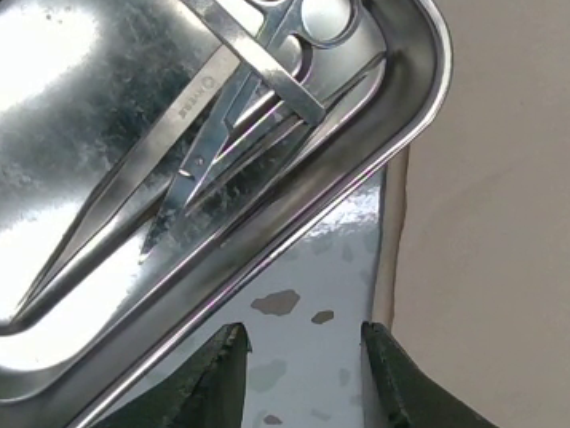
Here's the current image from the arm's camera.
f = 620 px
What is the distance between the camera and the metal tray at 433,47 in metres? -> 0.210 metres
What's the range from the camera to point 106,251 in metres? -> 0.253 metres
How far back from the lens is point 138,337 in metres? -> 0.252 metres
How far is point 538,64 from where the picture was taken in metres? -> 0.257 metres
Where along the depth axis is point 399,197, counting from the camera in metres? -> 0.266 metres
I want the one farther from the camera, point 390,408 or point 291,419. -> point 291,419
